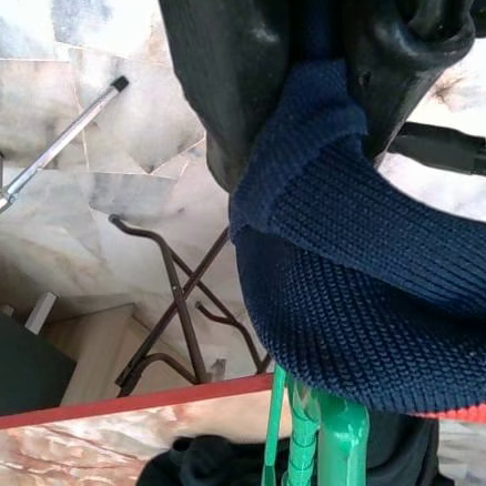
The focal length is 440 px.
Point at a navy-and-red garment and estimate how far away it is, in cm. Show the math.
Location: (401, 305)
Edge pixels: (335, 393), (480, 222)
Size in the image = sqrt((480 - 335)^2 + (393 - 222)^2) = 224 px
Physical size ≈ 3.0 cm
Distance = focal length * physical size / size in the image = 440 * 3.0 / 224 = 5.9 cm
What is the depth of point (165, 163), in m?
1.087
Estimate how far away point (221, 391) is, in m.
0.484
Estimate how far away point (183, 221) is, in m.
1.221
